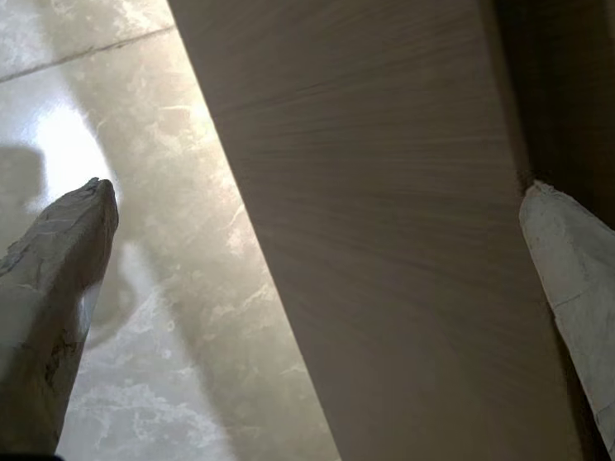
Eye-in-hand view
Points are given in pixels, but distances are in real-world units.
how far is it pixel (190, 52) to pixel (207, 237) -> Around 28.4 centimeters
If I'm looking through this camera, how far away is pixel (190, 52)? -> Around 35.3 centimeters
Pixel (459, 242) closer than 40 centimeters to the lens? -> Yes
Does pixel (356, 218) fall at a range of less than 60 centimeters from the camera? -> Yes
pixel (207, 237) vs pixel (420, 193), which is further away -> Pixel (207, 237)
Give an estimate of the distance between pixel (459, 242) and pixel (420, 193). -> Around 2.2 centimeters
How much is the distance from pixel (356, 218) to pixel (519, 458)? -> Around 11.5 centimeters
From where the camera stands, is pixel (519, 458) or pixel (278, 437) closer? -> Pixel (519, 458)
